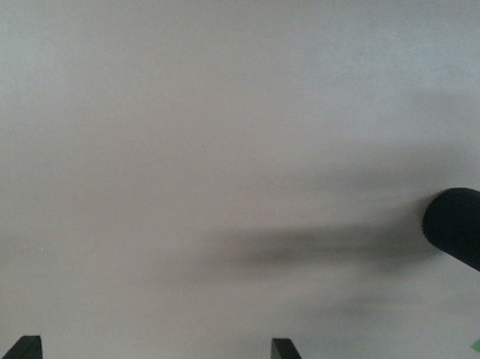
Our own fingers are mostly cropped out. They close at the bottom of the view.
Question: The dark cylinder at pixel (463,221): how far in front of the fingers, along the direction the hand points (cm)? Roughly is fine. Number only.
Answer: 29

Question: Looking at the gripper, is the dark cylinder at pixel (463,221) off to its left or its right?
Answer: right

